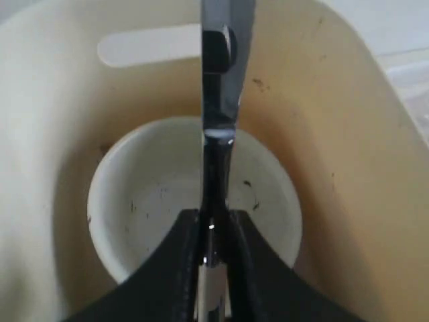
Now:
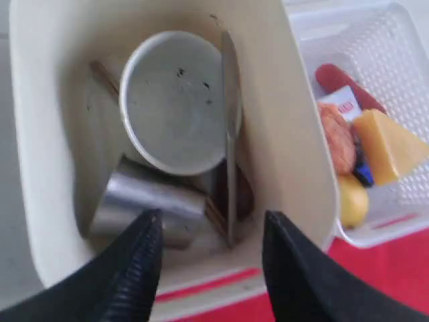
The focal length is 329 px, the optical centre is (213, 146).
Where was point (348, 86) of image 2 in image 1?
out of view
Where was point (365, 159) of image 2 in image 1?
out of view
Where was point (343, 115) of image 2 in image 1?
out of view
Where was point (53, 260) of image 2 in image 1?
out of view
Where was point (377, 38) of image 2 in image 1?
out of view
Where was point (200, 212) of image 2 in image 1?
out of view
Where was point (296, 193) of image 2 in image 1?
out of view
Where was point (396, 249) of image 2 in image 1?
out of view
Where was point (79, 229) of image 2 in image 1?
out of view
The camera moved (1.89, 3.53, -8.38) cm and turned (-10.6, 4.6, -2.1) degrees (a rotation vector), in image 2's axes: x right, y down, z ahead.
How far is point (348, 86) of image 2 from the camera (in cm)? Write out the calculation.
Same point in image 1: out of view, so can't triangulate
Depth by eye ≈ 34.4 cm
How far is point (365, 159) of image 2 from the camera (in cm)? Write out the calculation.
Same point in image 1: out of view, so can't triangulate
Depth by eye ≈ 31.3 cm
